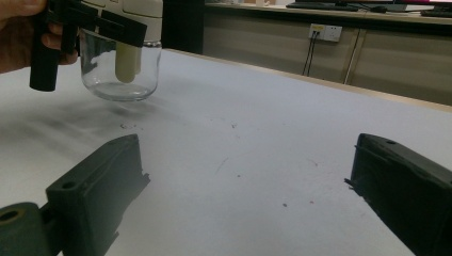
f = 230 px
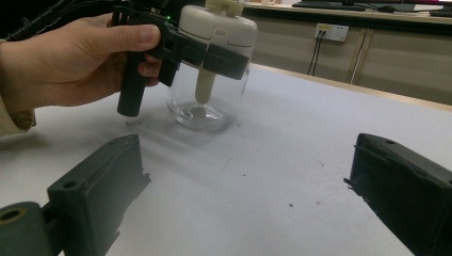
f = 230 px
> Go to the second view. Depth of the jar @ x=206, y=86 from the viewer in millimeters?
About 223 mm
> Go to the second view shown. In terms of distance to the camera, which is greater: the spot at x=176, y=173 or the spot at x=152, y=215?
The spot at x=176, y=173
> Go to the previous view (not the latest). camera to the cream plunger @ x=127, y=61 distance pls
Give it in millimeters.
About 244 mm
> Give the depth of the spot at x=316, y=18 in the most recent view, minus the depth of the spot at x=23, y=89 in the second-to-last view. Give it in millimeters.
978 mm
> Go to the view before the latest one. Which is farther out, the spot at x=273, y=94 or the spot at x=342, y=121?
The spot at x=273, y=94
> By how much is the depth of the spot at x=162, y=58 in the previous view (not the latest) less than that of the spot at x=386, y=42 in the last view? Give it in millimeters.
701 mm
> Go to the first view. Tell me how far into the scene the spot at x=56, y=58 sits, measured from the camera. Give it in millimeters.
About 255 mm
